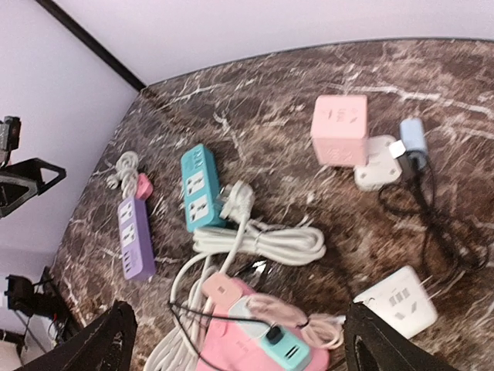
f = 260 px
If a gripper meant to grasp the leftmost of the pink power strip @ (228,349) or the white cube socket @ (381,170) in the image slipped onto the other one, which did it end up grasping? the white cube socket
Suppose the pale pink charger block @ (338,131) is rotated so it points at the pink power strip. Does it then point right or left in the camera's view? left
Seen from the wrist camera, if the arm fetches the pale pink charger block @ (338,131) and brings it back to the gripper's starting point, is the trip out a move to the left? no
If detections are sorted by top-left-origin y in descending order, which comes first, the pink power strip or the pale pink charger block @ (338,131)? the pink power strip
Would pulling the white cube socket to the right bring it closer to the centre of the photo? no
